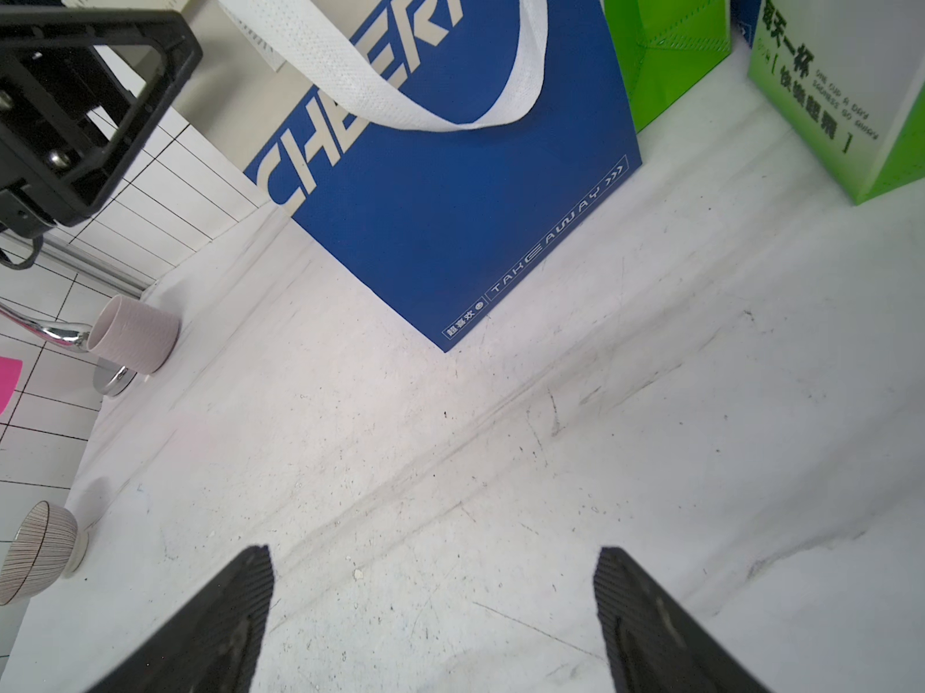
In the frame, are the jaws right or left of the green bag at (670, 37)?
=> left
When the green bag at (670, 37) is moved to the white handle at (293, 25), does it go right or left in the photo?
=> left
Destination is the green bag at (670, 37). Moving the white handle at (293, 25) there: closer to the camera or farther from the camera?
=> farther
